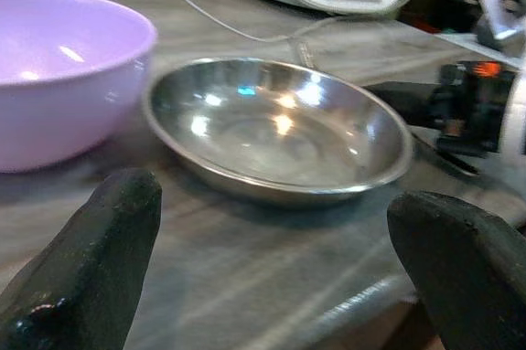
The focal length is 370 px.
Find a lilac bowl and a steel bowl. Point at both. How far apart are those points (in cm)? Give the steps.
Lilac bowl: pixel (54, 59), depth ~ 21.8 cm
Steel bowl: pixel (275, 132), depth ~ 24.6 cm
Offset in the image plane ~ 13.8 cm
Depth offset = 24.6 - 21.8 = 2.8 cm
Straight-line distance = sqrt(offset in the image plane**2 + depth offset**2) = sqrt(13.8**2 + 2.8**2) = 14.1 cm
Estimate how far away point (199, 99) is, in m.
0.239
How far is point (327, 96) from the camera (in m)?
0.268
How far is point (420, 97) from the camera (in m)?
0.256
